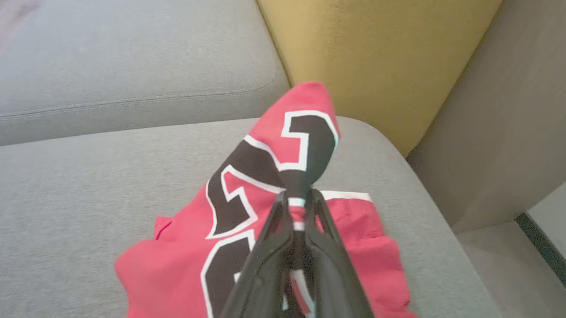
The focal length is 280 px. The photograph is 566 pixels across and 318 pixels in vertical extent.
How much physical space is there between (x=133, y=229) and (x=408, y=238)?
10.83 inches

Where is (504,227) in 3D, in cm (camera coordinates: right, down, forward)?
(63.9, 19.6, 73.6)

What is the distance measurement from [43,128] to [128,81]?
153 mm

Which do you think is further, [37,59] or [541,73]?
[37,59]

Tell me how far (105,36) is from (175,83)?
189mm

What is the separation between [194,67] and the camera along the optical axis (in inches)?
19.94

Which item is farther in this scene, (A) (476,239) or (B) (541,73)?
(A) (476,239)

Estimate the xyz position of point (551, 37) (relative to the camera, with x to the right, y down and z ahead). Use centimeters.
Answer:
(39.0, -17.9, 37.5)

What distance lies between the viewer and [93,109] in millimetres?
456

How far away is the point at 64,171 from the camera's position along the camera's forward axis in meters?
0.308

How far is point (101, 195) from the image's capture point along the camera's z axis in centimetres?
28.4

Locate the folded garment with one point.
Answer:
[172, 283]

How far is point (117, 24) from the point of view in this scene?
0.567m

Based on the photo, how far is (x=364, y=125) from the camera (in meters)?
0.432

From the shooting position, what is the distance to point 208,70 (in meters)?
0.508

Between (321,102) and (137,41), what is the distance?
54.4 centimetres

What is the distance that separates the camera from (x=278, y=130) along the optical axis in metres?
0.109

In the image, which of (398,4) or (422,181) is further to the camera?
(422,181)
